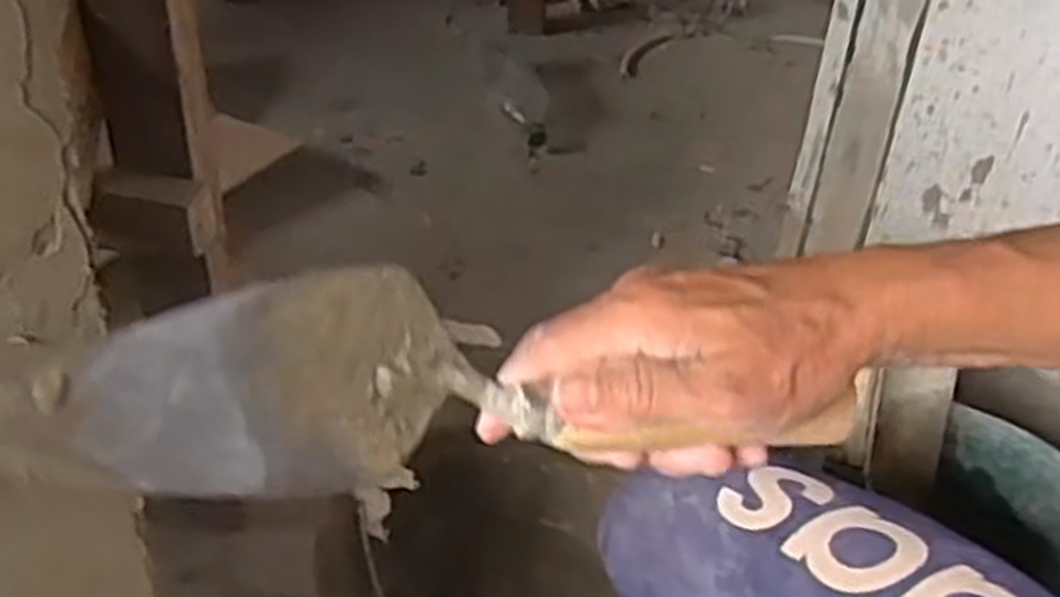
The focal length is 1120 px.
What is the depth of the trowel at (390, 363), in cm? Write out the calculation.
Endpoints: (63, 409), (717, 440)
Actual size ≈ 23.7 cm
Size in pixels = √((717 − 63)² + (440 − 409)²) = 655 px
Distance from the camera = focal length × actual size / size in pixels = 1120 × 23.7 / 655 = 40.5 cm
